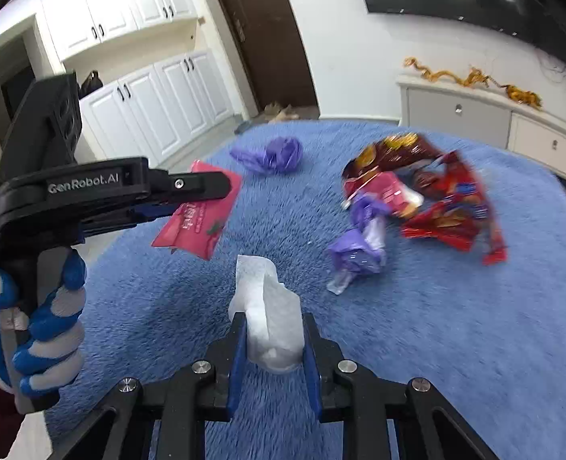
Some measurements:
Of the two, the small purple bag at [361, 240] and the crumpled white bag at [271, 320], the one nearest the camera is the crumpled white bag.
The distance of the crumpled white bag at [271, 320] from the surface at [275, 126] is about 17.2in.
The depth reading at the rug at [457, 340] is 4.4in.
